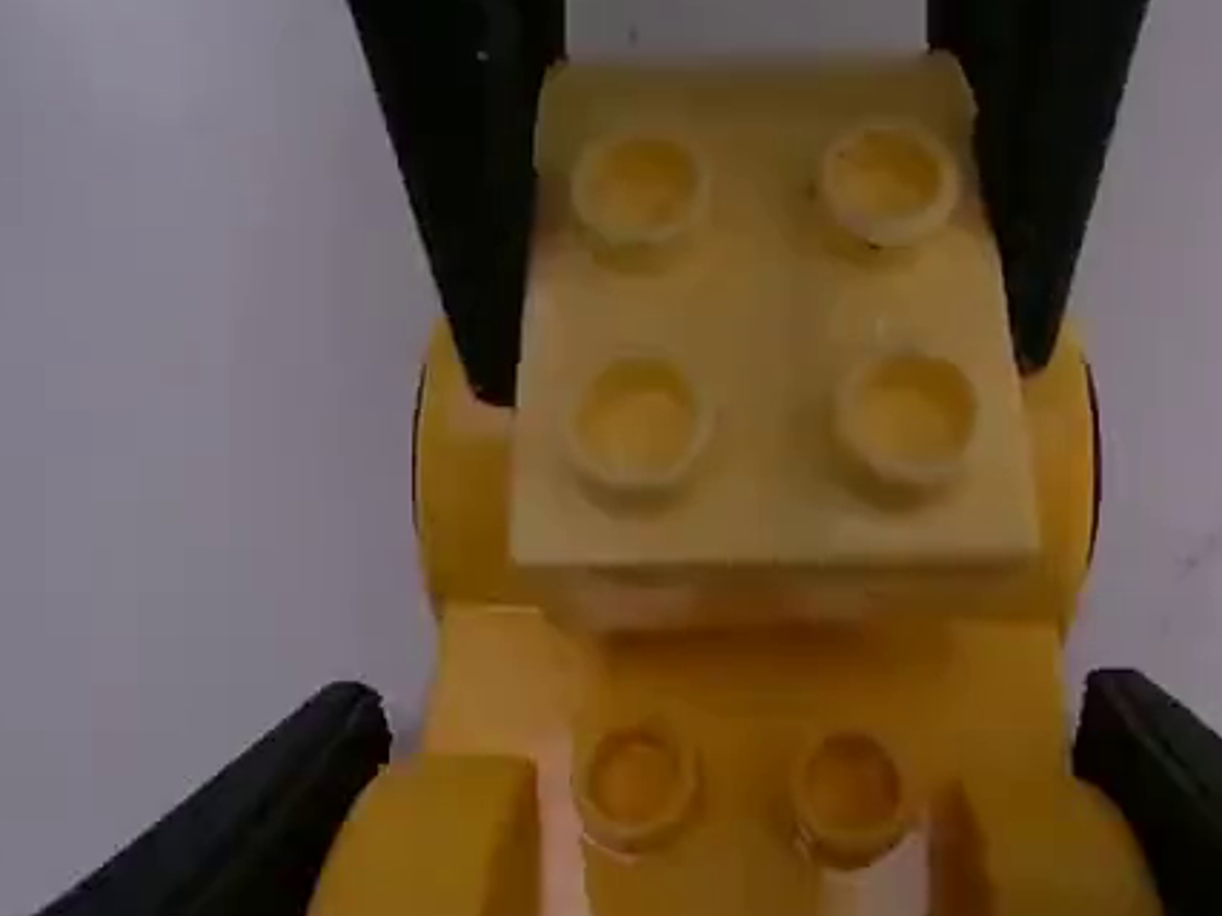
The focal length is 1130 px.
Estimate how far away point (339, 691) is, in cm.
8.8
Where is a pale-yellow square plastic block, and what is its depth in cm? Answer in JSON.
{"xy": [774, 419], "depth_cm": 7.3}
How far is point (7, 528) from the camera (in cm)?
12.1
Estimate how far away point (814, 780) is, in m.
0.083
